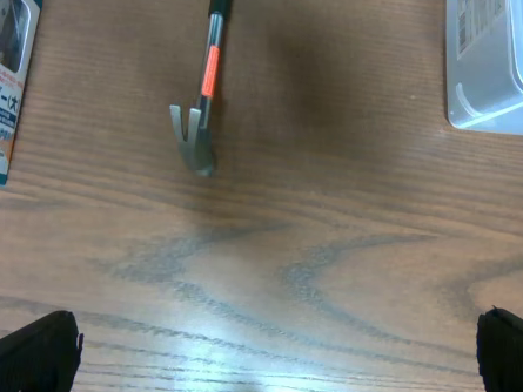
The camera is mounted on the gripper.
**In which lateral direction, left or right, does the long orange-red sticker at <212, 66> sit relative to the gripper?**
Left, that's it.

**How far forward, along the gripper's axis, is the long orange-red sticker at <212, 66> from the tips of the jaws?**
About 17.7 centimetres, forward only.

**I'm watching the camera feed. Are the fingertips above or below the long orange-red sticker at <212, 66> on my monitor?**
The fingertips appear below the long orange-red sticker at <212, 66> in the photo.

